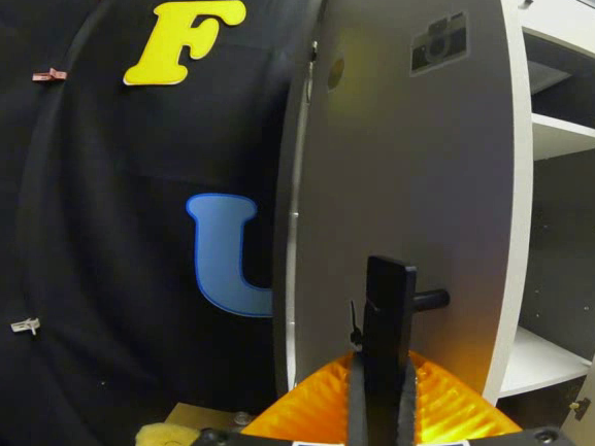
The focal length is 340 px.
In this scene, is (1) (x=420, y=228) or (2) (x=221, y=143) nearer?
(1) (x=420, y=228)

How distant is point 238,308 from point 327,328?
50.6 cm

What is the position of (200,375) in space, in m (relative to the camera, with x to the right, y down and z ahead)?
(-0.262, 0.426, 0.724)

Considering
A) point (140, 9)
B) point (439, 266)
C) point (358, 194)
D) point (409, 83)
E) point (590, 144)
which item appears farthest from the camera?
point (140, 9)

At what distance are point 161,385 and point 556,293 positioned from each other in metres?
0.952

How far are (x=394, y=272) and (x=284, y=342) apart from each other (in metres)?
0.263

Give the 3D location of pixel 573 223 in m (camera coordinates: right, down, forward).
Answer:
(0.483, 0.008, 0.435)

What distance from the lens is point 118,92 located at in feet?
2.223

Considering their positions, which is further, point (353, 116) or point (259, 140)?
point (259, 140)

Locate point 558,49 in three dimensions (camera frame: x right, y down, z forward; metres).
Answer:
(0.383, -0.308, 0.320)

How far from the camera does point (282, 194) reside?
32.3 cm

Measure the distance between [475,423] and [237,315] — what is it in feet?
2.297

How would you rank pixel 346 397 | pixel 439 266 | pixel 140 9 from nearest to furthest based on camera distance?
pixel 346 397 < pixel 439 266 < pixel 140 9

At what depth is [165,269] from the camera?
708 mm

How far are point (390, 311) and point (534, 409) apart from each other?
0.680 meters

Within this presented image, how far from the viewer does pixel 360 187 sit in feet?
0.682

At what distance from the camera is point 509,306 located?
0.326 ft

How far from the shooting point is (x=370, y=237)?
7.61 inches

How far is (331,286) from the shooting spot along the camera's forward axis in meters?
0.249

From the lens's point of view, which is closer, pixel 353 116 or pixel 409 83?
pixel 409 83

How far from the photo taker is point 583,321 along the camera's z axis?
1.254 feet

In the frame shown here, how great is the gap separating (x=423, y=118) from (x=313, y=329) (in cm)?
22.3

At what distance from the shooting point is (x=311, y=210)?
0.290 m
